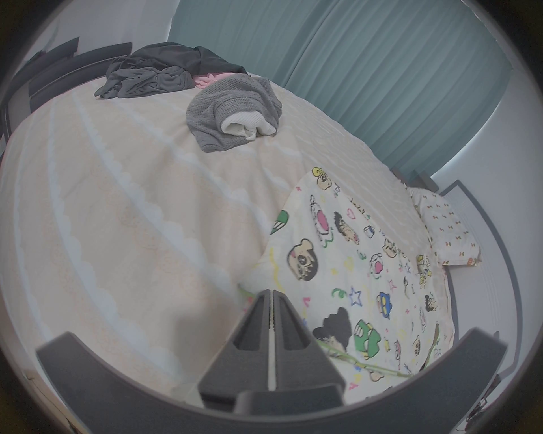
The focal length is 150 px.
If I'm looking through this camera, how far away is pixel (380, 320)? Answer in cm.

14.4 cm.

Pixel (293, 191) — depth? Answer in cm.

18.2 cm.

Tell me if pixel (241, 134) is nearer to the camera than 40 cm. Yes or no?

Yes.

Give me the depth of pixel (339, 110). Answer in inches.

40.8 in.

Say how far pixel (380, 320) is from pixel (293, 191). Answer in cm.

21.5 cm.

